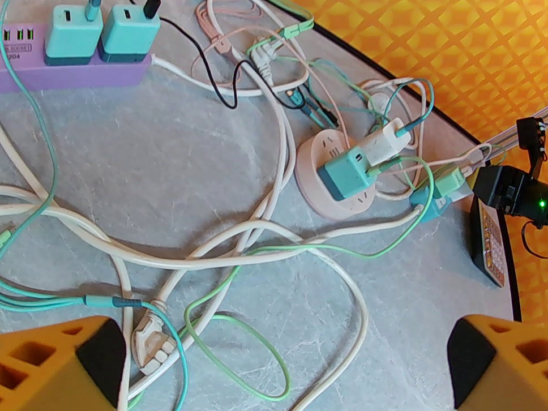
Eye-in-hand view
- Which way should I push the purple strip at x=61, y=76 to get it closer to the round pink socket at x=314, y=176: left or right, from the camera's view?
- right
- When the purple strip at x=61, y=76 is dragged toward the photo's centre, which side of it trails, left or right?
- left
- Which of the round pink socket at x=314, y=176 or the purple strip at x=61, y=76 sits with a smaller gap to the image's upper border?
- the purple strip
